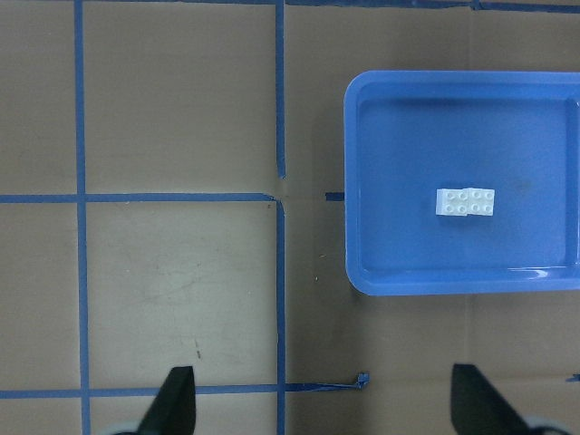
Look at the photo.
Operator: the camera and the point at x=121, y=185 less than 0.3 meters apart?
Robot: No
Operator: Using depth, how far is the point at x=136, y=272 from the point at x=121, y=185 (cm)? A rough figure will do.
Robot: I get 11 centimeters.
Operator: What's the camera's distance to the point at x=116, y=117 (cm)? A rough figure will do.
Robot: Somewhere near 51 centimeters.
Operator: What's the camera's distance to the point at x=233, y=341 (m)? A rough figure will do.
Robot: That's 0.52 meters.
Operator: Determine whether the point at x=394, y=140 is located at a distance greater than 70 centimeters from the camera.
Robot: No
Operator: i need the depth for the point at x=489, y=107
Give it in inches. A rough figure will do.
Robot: Somewhere near 21 inches.
